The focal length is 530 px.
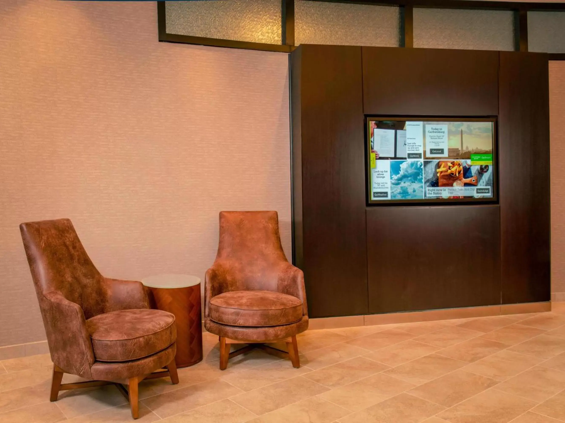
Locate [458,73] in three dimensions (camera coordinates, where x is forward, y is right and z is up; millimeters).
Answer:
(4738, 1600, 1249)

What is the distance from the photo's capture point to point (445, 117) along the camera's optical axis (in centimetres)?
474

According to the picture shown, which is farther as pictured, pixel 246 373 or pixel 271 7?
pixel 271 7

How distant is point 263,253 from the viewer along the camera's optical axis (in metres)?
4.23

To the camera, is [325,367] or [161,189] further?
[161,189]

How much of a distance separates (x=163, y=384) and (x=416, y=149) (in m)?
2.89

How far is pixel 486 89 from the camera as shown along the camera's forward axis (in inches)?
189

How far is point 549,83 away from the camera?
534 cm

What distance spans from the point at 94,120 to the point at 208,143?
952mm

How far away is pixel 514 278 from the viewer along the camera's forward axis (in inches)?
193

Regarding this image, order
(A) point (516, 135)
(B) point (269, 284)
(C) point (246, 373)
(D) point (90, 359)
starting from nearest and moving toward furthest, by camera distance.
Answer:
(D) point (90, 359) < (C) point (246, 373) < (B) point (269, 284) < (A) point (516, 135)

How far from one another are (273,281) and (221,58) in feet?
6.62

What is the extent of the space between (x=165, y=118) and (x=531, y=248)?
3552mm

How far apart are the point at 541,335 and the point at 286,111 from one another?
2.89 metres

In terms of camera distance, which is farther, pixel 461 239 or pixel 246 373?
pixel 461 239

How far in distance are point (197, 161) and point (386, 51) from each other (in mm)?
1924

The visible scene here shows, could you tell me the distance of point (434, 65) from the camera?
4.70 meters

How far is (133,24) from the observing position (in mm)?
4299

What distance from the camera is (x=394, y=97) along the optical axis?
15.2 ft

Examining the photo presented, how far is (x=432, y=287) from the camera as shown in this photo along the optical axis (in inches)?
187

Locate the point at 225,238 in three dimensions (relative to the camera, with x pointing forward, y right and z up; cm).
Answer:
(427, -46, -22)

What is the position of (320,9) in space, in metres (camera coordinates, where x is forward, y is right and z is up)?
(4.92, 0.36, 1.90)

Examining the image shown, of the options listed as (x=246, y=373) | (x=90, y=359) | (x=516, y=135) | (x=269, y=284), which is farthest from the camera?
(x=516, y=135)
